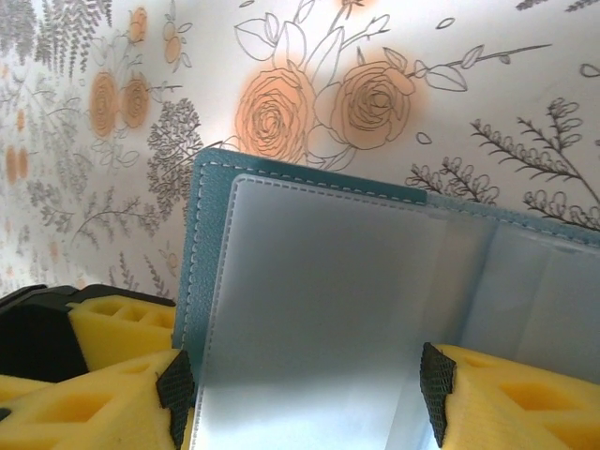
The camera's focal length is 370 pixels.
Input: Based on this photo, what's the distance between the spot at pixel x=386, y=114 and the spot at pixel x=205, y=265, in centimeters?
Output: 6.7 centimeters.
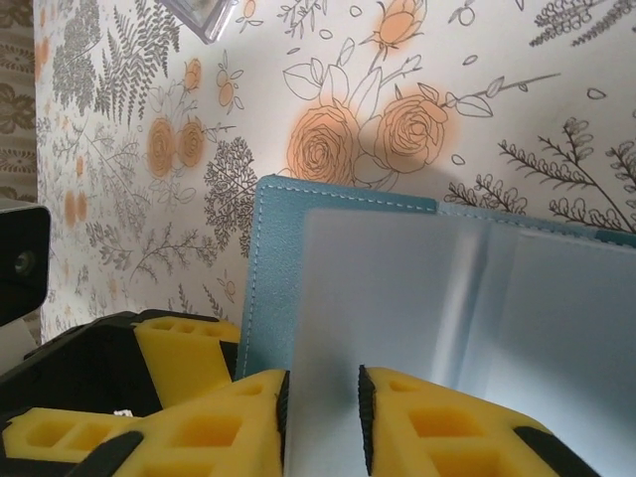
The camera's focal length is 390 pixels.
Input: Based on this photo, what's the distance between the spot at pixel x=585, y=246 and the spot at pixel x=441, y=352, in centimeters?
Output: 4.5 centimeters.
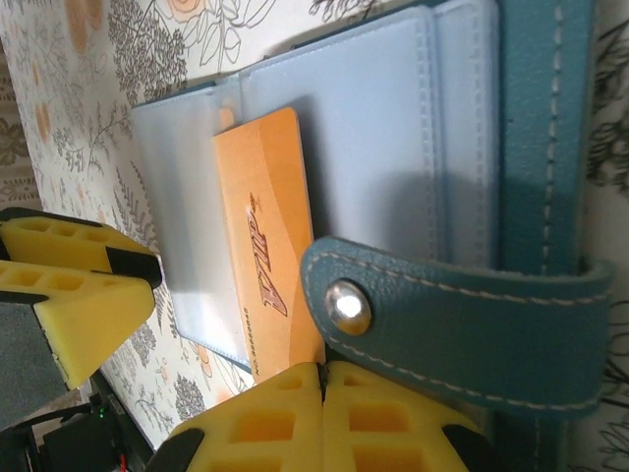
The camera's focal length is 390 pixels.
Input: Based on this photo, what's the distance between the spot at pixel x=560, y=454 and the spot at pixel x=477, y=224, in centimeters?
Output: 4.2 centimeters.
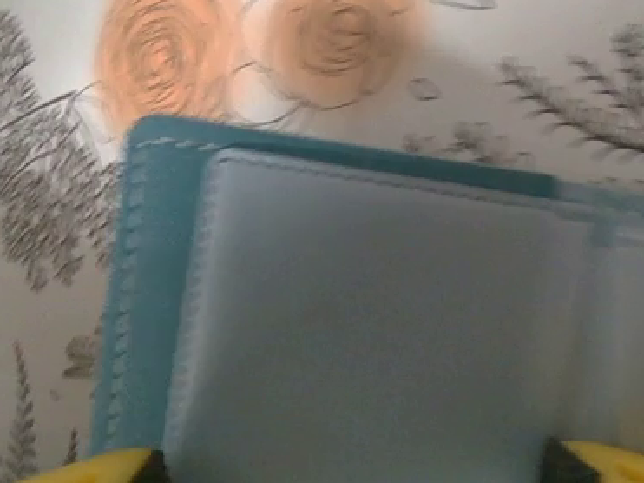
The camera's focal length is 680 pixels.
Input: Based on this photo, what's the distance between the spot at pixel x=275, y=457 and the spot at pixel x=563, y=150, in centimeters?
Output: 6.2 centimeters.
